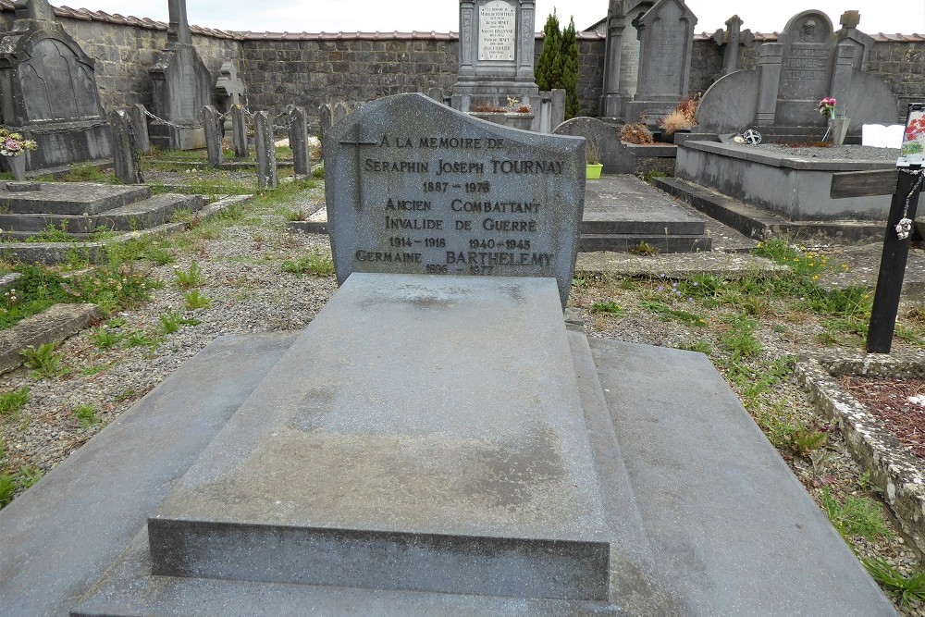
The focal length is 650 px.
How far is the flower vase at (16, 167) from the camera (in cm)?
755.5
